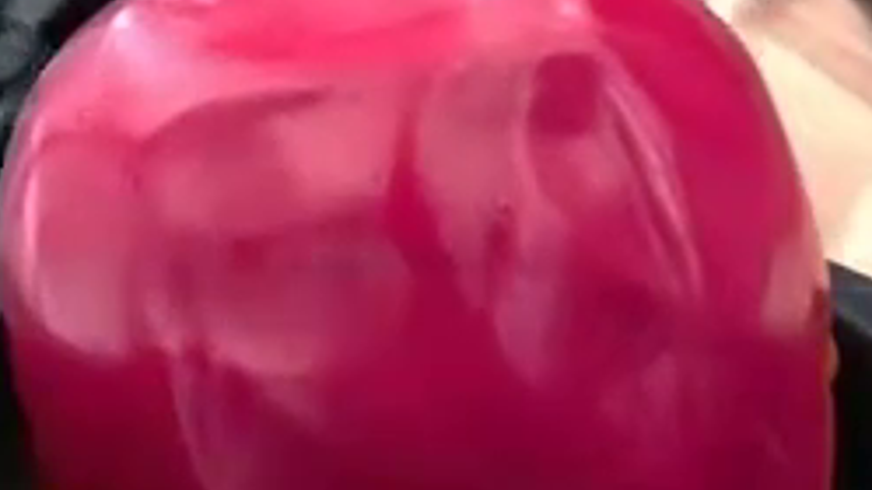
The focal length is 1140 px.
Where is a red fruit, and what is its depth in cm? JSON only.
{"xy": [407, 239], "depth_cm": 7.3}
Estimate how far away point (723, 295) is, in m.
0.073
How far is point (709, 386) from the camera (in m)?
0.073
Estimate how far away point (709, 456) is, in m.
0.073
